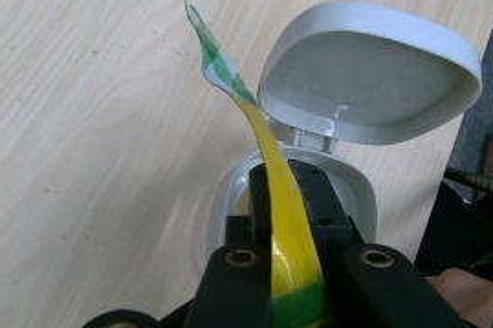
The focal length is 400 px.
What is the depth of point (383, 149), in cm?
31.8
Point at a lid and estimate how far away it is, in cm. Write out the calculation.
Pixel: (371, 76)
Edges: (274, 49), (472, 103)
Span in the image = sqrt((472 - 274)**2 + (103 - 49)**2) = 205 px
True span ~ 7.2 cm
Distance from the camera = focal length * true span / span in the image = 400 * 7.2 / 205 = 14.0 cm
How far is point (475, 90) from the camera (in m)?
0.134
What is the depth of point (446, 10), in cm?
36.3
